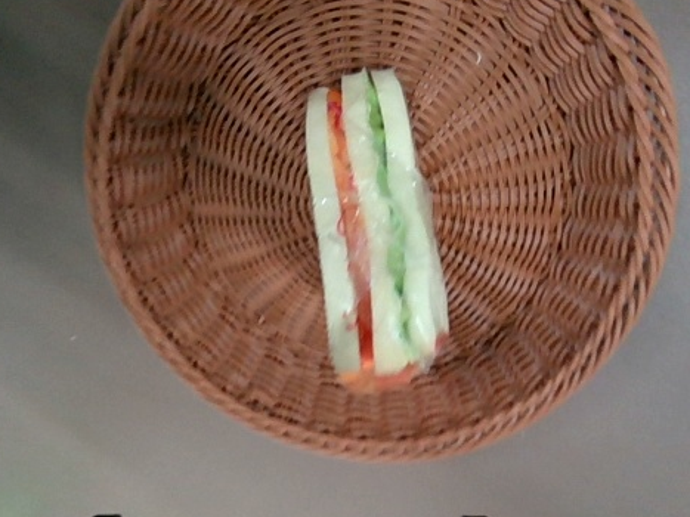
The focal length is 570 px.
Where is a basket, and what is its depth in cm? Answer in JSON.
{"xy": [186, 275], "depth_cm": 35.6}
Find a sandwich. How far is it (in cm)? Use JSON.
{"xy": [371, 229], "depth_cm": 25.2}
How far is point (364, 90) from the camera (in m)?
0.276
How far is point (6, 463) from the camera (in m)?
0.491
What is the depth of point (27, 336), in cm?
42.4
